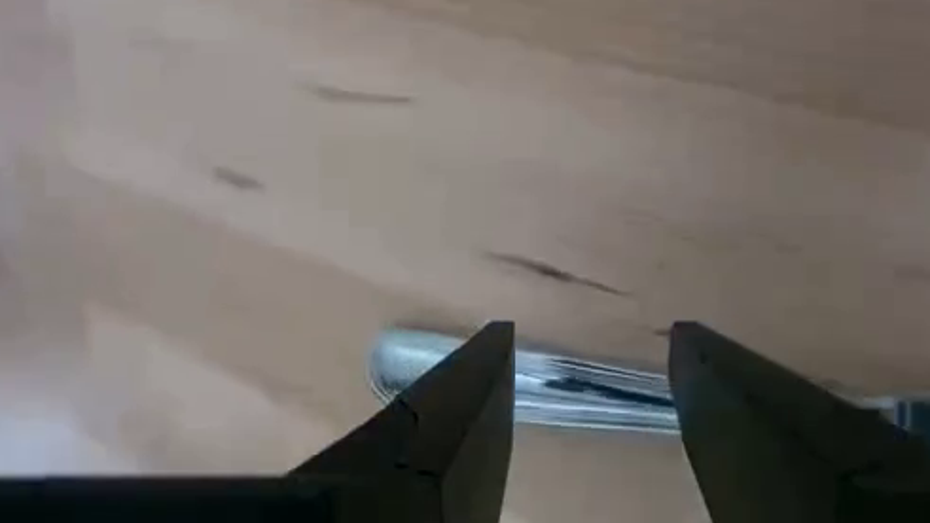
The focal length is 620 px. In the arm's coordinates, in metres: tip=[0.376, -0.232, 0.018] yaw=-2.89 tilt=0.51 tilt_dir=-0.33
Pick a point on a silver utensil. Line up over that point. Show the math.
Silver utensil: at (559, 385)
Where the gripper would land: (630, 317)
Error right in the image: about -0.015 m
Error up in the image: about -0.017 m
Image right, in the arm's axes = (cos(yaw), sin(yaw)) = (cos(-2.89), sin(-2.89)) = (-0.969, -0.249)
Image up, in the arm's axes = (-sin(yaw), cos(yaw)) = (0.249, -0.969)
Move = error right * image right + error up * image up = -0.015 * (-0.969, -0.249) + (-0.017) * (0.249, -0.969) = (0.010, 0.020) m
Target = tip + move = (0.376, -0.232) + (0.010, 0.020) = (0.386, -0.212) m
Length of the move = sqrt(0.010^2 + 0.020^2) = 0.022 m
Already lined up (within 0.02 m)? 0.022 >= 0.02, so no
